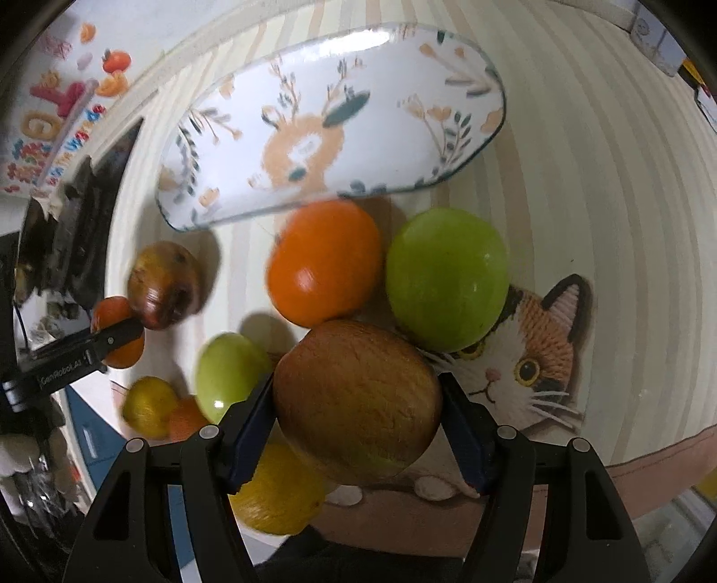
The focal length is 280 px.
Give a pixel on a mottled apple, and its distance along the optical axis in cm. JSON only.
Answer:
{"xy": [164, 285], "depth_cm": 14.8}

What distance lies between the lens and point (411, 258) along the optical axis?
104mm

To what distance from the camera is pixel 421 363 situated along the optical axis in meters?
0.093

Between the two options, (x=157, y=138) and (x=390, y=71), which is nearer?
(x=390, y=71)

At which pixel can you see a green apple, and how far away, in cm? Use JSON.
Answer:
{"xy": [448, 278], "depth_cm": 9.7}

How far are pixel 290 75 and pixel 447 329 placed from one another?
22.6 centimetres

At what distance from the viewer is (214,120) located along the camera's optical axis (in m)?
0.189

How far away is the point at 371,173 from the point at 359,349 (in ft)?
0.339

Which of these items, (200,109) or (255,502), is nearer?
(255,502)

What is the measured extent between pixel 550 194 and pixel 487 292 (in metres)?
0.093

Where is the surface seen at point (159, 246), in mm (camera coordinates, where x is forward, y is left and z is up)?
(154, 137, 40)

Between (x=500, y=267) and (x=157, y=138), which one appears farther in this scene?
(x=157, y=138)

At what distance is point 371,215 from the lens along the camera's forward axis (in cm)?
15.6

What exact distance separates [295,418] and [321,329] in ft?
0.111

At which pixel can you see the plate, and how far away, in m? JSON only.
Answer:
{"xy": [332, 121], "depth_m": 0.158}

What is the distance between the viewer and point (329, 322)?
4.18 inches

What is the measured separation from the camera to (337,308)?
0.377ft

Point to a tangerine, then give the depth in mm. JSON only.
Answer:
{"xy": [325, 263], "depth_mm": 108}

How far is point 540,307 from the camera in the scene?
0.419 ft

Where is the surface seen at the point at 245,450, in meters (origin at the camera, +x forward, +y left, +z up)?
(0.069, 0.033, -0.043)

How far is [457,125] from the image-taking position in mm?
130

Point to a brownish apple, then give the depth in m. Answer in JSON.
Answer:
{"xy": [359, 399], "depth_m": 0.082}
